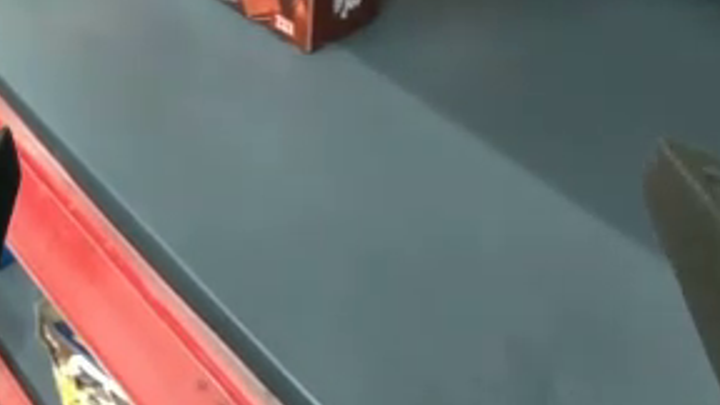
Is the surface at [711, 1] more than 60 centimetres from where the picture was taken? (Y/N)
N
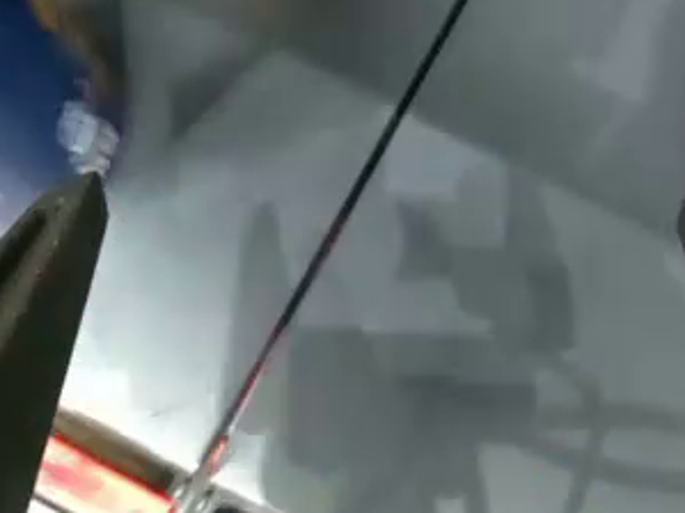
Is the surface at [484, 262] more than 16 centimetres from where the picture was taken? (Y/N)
Y
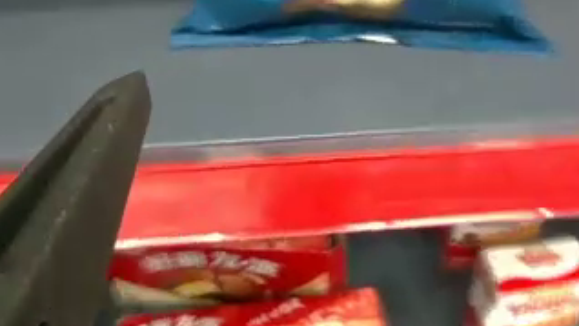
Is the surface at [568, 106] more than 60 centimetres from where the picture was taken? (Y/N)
N
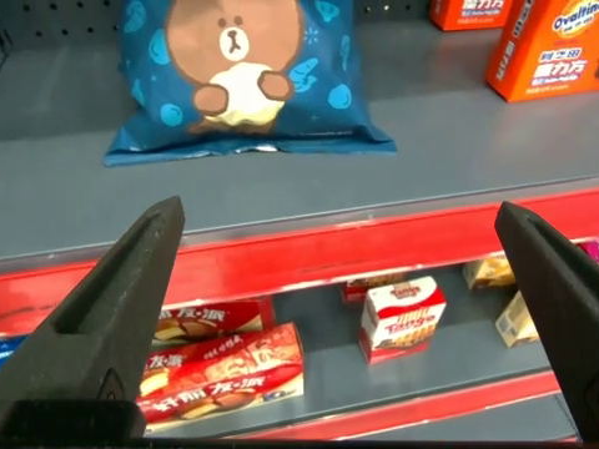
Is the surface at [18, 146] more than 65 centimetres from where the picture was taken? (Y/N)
N
